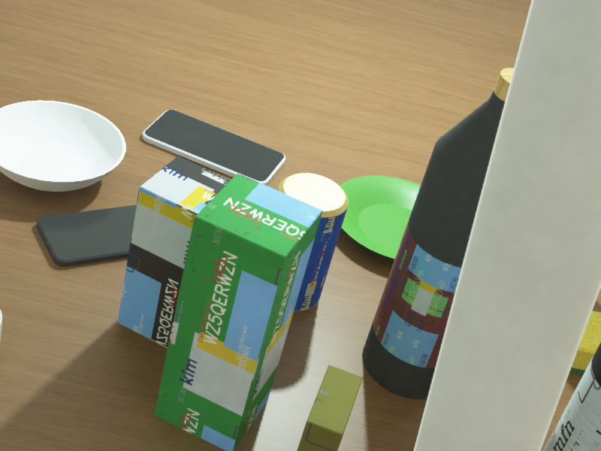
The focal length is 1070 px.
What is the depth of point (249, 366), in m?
0.814
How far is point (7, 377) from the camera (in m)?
0.882
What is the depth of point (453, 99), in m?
1.447
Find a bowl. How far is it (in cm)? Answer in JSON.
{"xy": [57, 145], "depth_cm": 115.1}
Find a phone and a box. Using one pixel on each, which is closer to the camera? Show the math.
Phone: pixel (213, 146), depth ~ 121.0 cm
Box: pixel (234, 309), depth ~ 79.1 cm
Depths: 79.1 < 121.0
Closer to the camera: box
